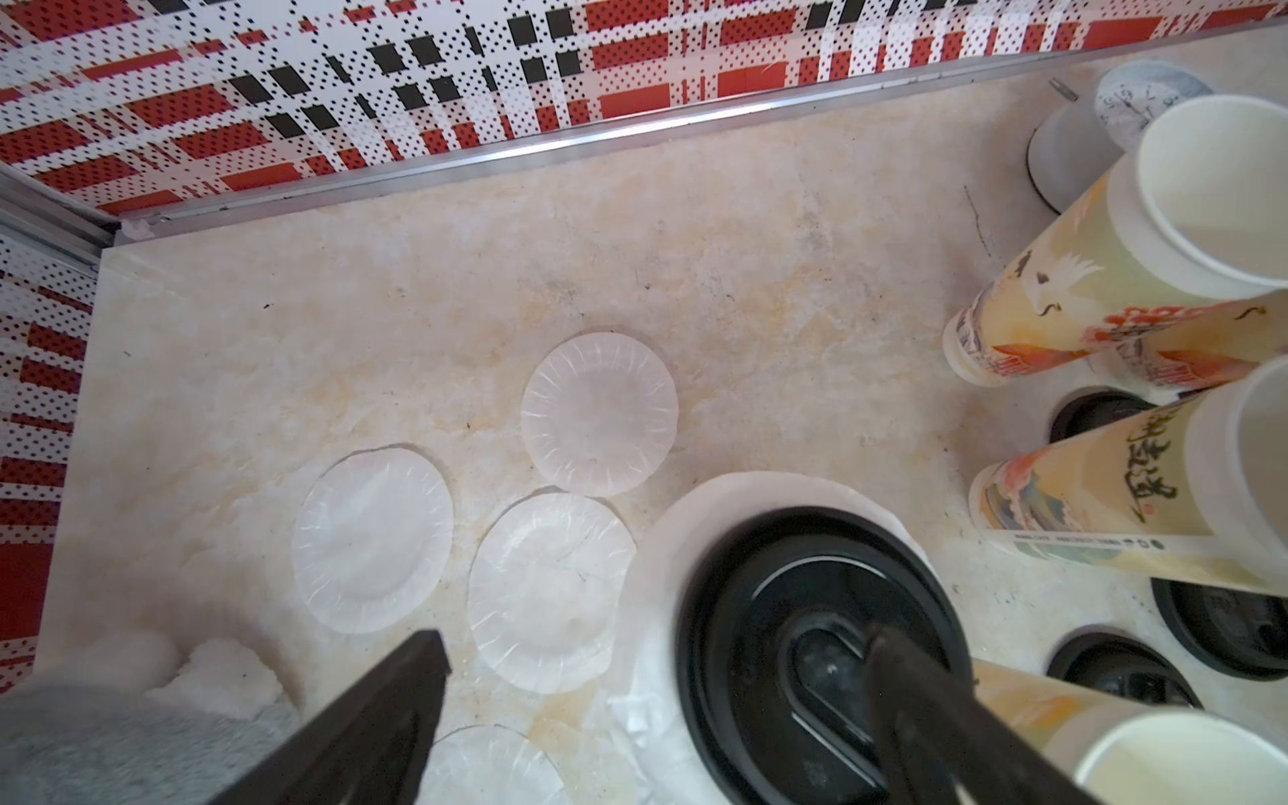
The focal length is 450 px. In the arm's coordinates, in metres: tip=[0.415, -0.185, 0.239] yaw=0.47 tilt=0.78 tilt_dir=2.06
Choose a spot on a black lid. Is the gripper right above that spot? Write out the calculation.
Black lid: pixel (767, 628)
Spot straight below the gripper: (654, 619)
Error right in the image ≈ 0.033 m
Error up in the image ≈ -0.001 m
Image right, in the arm's axes = (cos(yaw), sin(yaw)) = (cos(0.47), sin(0.47)) = (0.892, 0.453)
Image up, in the arm's axes = (-sin(yaw), cos(yaw)) = (-0.453, 0.892)
Move = error right × image right + error up × image up = 0.033 × (0.892, 0.453) + (-0.001) × (-0.453, 0.892) = (0.030, 0.014) m
Target = tip + move = (0.415, -0.185) + (0.030, 0.014) = (0.445, -0.171) m
Length of the move = √(0.030² + 0.014²) = 0.033 m
Lined up (within 0.02 m)? 0.033 ≥ 0.02, so no
